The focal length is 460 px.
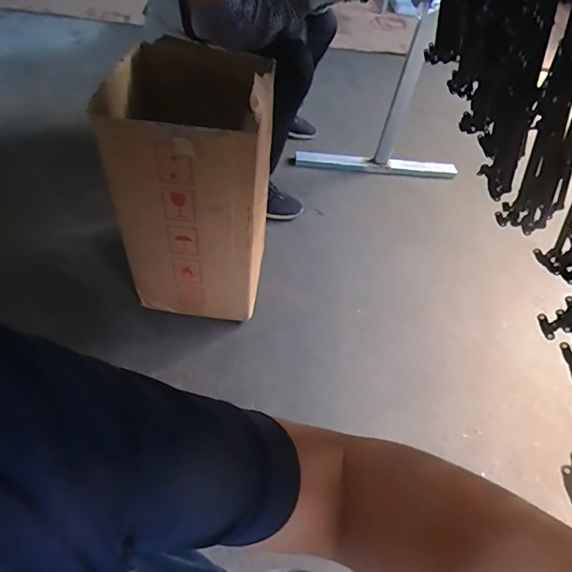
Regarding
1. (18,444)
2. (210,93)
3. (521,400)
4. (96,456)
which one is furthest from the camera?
(521,400)

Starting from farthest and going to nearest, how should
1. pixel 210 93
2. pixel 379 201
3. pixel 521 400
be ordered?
pixel 379 201
pixel 521 400
pixel 210 93

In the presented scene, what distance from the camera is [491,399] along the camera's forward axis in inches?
43.91

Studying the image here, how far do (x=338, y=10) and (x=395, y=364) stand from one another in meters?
1.749

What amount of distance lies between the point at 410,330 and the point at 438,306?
11.1cm

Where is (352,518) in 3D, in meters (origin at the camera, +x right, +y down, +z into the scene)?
(0.036, 0.125, 0.247)

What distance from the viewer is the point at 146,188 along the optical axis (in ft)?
2.790

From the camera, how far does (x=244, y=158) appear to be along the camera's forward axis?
2.567ft

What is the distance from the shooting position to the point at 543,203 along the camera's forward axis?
2.041 feet

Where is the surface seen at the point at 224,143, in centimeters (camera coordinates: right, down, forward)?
(-10.2, -23.4, 75.3)

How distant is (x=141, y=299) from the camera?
111.9 cm

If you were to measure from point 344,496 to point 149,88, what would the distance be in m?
0.885

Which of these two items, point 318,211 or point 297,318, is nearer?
point 297,318

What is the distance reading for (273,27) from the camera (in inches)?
40.10

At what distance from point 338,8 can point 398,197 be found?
3.816 feet

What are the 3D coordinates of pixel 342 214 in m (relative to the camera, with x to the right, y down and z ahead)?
(0.181, -0.230, 1.471)

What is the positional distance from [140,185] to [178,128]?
0.163 metres

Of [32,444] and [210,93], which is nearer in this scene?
[32,444]

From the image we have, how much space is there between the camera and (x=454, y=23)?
3.000ft

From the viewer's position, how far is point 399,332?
1.237 m

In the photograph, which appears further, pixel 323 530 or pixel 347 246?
pixel 347 246

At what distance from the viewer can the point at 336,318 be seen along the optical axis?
4.101 feet

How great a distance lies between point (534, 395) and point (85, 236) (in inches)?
48.16
